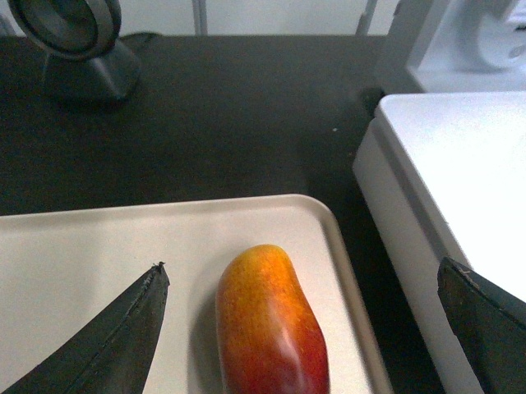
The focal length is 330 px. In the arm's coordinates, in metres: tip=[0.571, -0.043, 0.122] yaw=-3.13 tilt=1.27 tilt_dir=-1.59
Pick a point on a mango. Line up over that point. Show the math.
Mango: at (270, 324)
Spot straight below the gripper: (276, 361)
Offset right in the picture ≈ -0.003 m
Offset up in the picture ≈ 0.018 m
Picture right, in the arm's axes = (cos(yaw), sin(yaw)) = (cos(-3.13), sin(-3.13)) = (-1.000, -0.012)
Picture up, in the arm's axes = (-sin(yaw), cos(yaw)) = (0.012, -1.000)
Move = offset right × picture right + offset up × picture up = -0.003 × (-1.000, -0.012) + 0.018 × (0.012, -1.000) = (0.003, -0.018) m
Target = tip + move = (0.571, -0.043) + (0.003, -0.018) = (0.574, -0.061) m
Distance to move = √(0.003² + (-0.018)²) = 0.018 m
Lined up to begin with (within 0.02 m)? 0.018 < 0.02, so yes
